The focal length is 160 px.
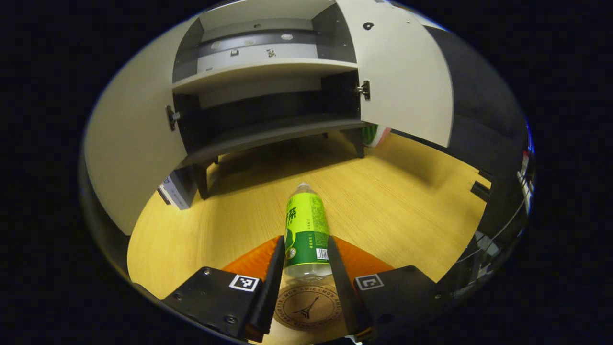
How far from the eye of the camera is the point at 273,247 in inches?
4.71

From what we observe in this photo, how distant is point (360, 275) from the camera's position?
2.83 inches

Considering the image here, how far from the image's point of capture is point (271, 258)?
0.101 meters

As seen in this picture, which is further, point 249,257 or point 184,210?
point 184,210

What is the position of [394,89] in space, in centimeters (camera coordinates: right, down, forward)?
(18.7, -20.5, 23.4)

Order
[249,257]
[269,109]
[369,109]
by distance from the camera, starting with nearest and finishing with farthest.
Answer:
[249,257] < [369,109] < [269,109]

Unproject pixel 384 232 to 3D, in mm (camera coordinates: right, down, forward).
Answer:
(123, 101, 201)

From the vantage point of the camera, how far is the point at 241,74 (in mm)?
269

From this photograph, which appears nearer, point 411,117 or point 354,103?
point 411,117

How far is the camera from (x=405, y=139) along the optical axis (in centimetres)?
59.4

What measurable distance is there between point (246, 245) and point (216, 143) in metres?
0.258

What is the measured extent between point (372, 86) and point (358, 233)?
361 mm

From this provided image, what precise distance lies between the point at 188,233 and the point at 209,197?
0.386 ft

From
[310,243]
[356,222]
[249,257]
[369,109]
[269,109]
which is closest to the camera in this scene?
[249,257]

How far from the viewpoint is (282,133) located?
29.9 centimetres

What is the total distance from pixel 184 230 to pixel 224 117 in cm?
41.7

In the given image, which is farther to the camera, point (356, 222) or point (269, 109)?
point (269, 109)

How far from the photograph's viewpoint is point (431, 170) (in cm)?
34.3

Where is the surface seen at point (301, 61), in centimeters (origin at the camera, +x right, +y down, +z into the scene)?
(-0.9, -28.2, 24.6)

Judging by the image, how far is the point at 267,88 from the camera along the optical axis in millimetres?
439

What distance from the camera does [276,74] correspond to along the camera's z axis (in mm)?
338

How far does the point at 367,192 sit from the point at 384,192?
0.122ft

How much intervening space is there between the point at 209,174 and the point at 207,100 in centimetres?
28.8
